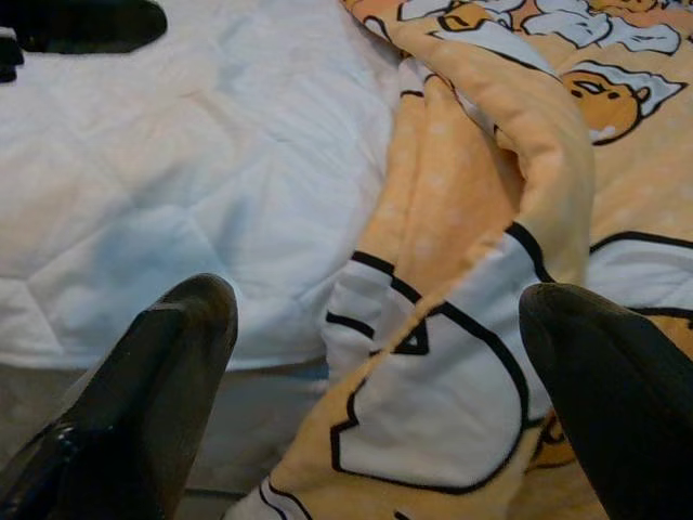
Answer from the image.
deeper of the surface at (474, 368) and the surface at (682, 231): The surface at (682, 231)
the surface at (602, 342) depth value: 0.07 meters
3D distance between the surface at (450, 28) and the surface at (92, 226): 0.33 meters
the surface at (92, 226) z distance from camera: 0.30 meters
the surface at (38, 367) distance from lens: 0.31 meters
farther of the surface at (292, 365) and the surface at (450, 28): The surface at (450, 28)
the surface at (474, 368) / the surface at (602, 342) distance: 0.14 meters
